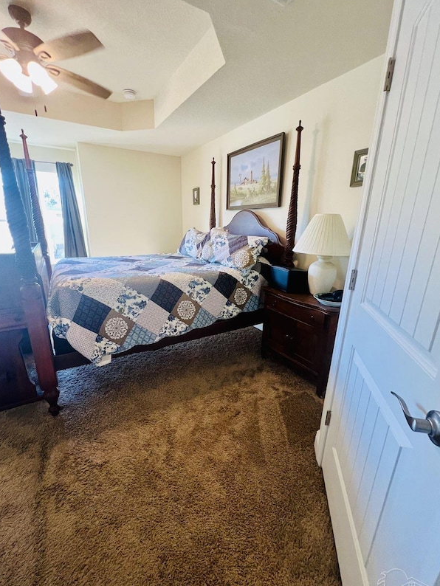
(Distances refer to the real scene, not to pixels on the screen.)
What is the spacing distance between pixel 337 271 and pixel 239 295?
2.77ft

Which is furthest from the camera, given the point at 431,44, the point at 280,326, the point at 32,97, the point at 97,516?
the point at 32,97

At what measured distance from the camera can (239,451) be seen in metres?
1.42

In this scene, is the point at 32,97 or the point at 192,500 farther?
the point at 32,97

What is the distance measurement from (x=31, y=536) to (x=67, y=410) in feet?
2.52

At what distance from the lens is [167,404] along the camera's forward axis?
5.87 ft

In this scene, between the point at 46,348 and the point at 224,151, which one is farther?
the point at 224,151

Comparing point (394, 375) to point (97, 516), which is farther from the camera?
point (97, 516)

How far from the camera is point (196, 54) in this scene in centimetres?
214

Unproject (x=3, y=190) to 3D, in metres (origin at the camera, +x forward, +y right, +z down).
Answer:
(1.38, -1.18, -0.56)

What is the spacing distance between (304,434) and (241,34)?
2.48 meters

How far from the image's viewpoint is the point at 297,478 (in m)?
1.28

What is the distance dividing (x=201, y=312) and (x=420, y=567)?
177 centimetres

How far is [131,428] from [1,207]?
4322 millimetres

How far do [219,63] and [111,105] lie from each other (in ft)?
6.36

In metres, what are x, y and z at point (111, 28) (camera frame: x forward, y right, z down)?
(1.91, -0.80, -1.95)

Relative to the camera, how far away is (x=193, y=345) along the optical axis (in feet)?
8.64

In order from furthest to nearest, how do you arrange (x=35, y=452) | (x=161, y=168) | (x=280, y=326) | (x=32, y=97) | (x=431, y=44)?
(x=161, y=168) → (x=32, y=97) → (x=280, y=326) → (x=35, y=452) → (x=431, y=44)

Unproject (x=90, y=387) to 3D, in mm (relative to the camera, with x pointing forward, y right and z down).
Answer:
(1945, -1009, 736)

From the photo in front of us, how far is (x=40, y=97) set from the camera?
2807mm

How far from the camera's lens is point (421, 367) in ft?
1.85

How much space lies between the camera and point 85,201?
3.97m

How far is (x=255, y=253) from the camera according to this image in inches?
94.3
